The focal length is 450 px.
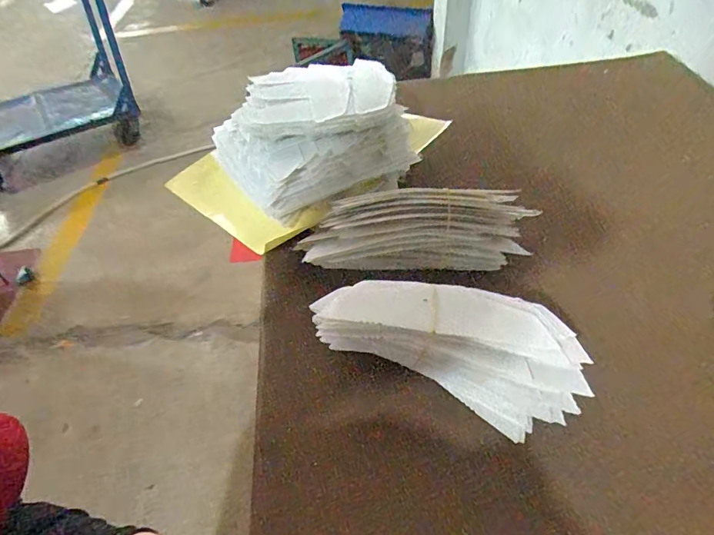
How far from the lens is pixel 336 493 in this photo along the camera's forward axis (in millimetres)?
353

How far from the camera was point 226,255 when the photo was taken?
58.47 inches

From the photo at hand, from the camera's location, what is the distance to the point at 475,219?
0.461 metres

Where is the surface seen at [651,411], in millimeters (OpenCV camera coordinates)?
(257, 126, 394)

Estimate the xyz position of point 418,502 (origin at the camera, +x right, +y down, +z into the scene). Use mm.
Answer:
(47, 181, 347)

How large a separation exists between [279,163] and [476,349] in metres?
0.288

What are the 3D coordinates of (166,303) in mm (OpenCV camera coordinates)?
(-602, 113, 1424)

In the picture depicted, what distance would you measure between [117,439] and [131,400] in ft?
0.366

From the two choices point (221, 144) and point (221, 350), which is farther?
point (221, 350)

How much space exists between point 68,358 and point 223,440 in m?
0.552

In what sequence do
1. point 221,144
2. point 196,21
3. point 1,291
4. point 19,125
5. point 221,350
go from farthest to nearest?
point 196,21
point 19,125
point 1,291
point 221,350
point 221,144

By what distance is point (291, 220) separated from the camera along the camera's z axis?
0.507 metres

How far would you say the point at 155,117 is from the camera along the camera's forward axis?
1.800 meters

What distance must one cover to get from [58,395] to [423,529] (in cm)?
120.6

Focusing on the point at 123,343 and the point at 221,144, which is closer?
the point at 221,144

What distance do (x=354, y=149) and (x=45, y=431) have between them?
3.680ft

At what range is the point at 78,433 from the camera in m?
1.126

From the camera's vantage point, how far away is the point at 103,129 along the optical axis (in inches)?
69.88

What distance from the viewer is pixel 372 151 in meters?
0.502

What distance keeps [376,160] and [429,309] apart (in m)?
0.211

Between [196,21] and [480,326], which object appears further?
[196,21]

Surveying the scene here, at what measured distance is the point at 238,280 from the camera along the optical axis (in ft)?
4.726

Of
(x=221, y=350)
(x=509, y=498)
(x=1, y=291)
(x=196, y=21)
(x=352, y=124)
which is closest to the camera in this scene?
(x=509, y=498)
